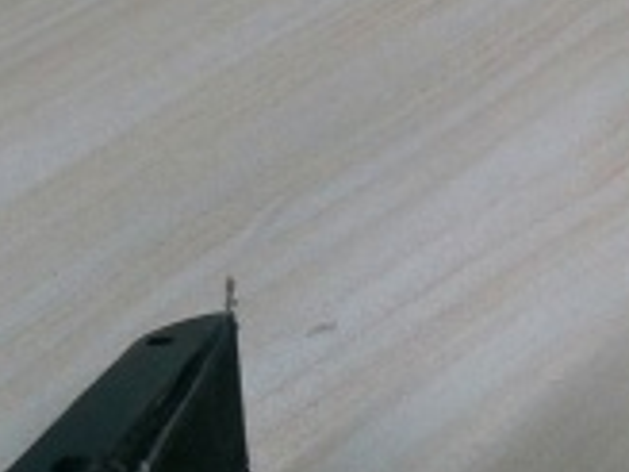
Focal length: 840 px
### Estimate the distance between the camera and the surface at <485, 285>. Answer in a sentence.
Its depth is about 5.3in.

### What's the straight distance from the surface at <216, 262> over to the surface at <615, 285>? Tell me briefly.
Around 2.6in.

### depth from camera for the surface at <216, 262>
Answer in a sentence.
It's about 5.6in away.

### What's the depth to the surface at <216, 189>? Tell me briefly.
Depth: 5.8in.

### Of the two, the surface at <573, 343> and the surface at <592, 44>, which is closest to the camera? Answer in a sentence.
That's the surface at <573, 343>.

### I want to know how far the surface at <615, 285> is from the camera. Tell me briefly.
Looks like 5.3in.

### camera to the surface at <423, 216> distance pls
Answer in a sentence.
I'd estimate 5.6in.

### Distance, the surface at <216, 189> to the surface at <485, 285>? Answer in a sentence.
The distance is about 1.9in.

